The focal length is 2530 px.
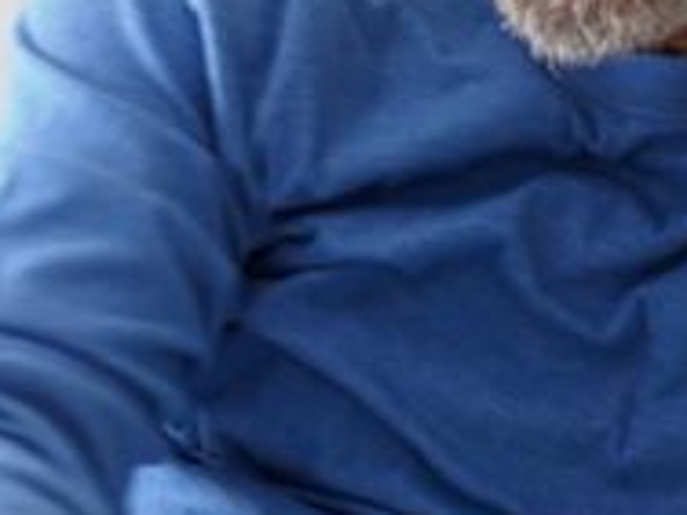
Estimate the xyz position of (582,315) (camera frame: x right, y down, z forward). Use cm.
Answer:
(12, 3, 126)

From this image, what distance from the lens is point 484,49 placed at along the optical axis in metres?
1.31

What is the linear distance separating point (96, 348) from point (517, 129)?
0.27 metres

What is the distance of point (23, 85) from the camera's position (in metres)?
1.25

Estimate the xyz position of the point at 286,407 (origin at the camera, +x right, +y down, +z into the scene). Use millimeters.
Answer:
(-27, 74, 1270)

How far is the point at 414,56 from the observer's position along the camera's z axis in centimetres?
129

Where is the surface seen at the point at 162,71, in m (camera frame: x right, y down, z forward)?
(-0.09, -0.09, 1.24)

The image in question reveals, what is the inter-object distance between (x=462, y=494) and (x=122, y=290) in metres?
0.21

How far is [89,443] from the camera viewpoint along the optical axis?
111cm

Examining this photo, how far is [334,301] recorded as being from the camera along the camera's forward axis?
4.18 ft

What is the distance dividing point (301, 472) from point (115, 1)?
250mm

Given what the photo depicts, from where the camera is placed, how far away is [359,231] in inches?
50.2

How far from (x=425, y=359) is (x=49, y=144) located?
21 cm

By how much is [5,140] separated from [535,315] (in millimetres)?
271

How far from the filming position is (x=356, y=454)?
1.26 m

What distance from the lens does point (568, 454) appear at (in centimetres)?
124

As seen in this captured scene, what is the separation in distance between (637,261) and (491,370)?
0.31 ft

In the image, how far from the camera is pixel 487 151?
128cm
